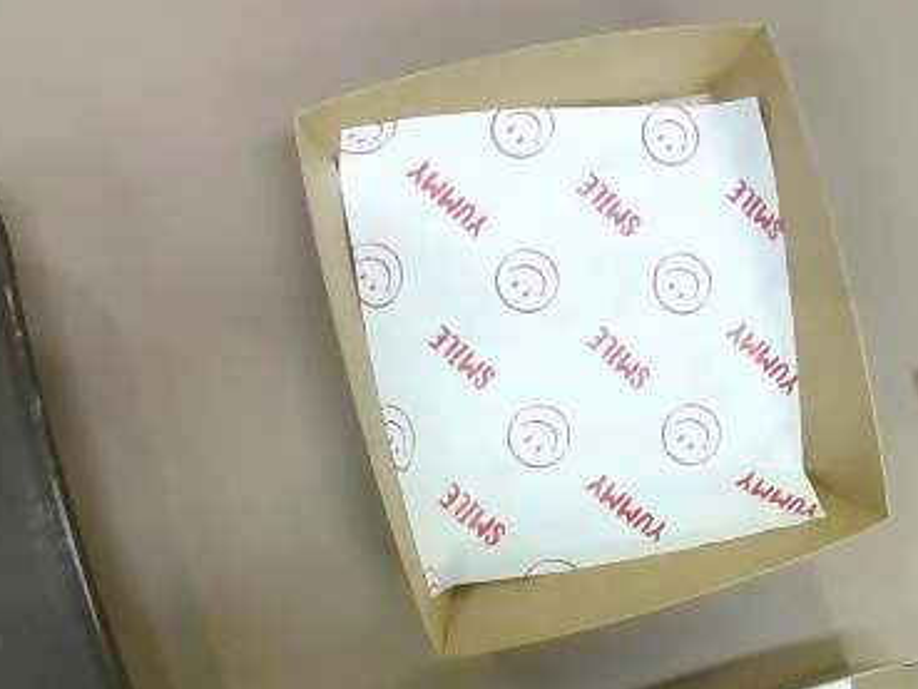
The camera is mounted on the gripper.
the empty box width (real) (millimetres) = 138
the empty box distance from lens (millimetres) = 256
